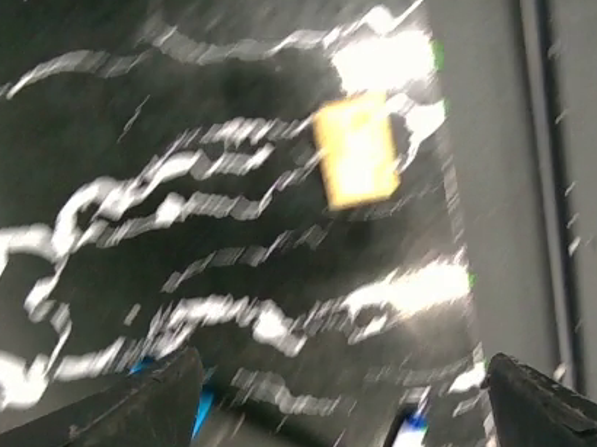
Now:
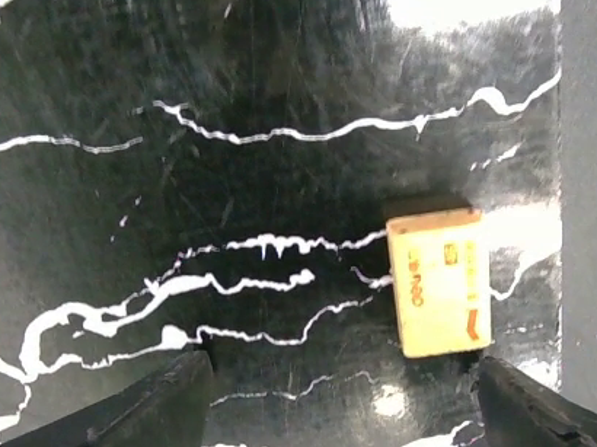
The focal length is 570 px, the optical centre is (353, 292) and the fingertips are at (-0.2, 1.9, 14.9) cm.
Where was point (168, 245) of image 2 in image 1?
[160, 140]
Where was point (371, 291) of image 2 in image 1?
[307, 169]
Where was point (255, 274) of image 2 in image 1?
[221, 162]
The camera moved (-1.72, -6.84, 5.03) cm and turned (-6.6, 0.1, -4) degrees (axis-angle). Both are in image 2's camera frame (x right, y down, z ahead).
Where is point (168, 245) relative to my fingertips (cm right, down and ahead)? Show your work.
In image 1: (160, 140)
Lens distortion: small
Corrected for the turn = (160, 140) rotated by (6.6, -0.1, 4) degrees = (165, 53)
Parallax in y = 53 - 245 = -192 px
Pixels from centre = 53 - 292 = -239 px
Depth = (focal length * move down - pixels from centre * move ahead) / parallax = (570 * (-6.84) - (-239) * 5.03) / (-192) = (-3898.8 - (-1202.17)) / (-192) = -2696.63 / (-192) = 14.0 cm
Right of the camera = (x - centre x) * depth / focal length = (168 - 353) * 14.0 / 570 = -4.5 cm
Down from the camera = (y - centre y) * depth / focal length = (245 - 292) * 14.0 / 570 = -1.2 cm
Offset = (right, down, depth) - fingertips = (-4.5, -1.2, 14.0) - (-0.2, 1.9, 14.9) = (-4.3, -3.1, -0.9) cm
Between the fingers? no
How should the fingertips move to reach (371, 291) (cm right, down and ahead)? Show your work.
In image 1: (307, 169)
Lens distortion: small
Corrected for the turn = (307, 169) rotated by (6.6, -0.1, 4) degrees = (316, 95)
Parallax in y = 95 - 291 = -196 px
Pixels from centre = 95 - 292 = -197 px
Depth = (focal length * move down - pixels from centre * move ahead) / parallax = (570 * (-6.84) - (-197) * 5.03) / (-196) = (-3898.8 - (-990.91)) / (-196) = -2907.89 / (-196) = 14.8 cm
Right of the camera = (x - centre x) * depth / focal length = (371 - 353) * 14.8 / 570 = 0.5 cm
Down from the camera = (y - centre y) * depth / focal length = (291 - 292) * 14.8 / 570 = 0.0 cm
Offset = (right, down, depth) - fingertips = (0.5, 0.0, 14.8) - (-0.2, 1.9, 14.9) = (0.7, -1.9, -0.1) cm
Between the fingers? maybe
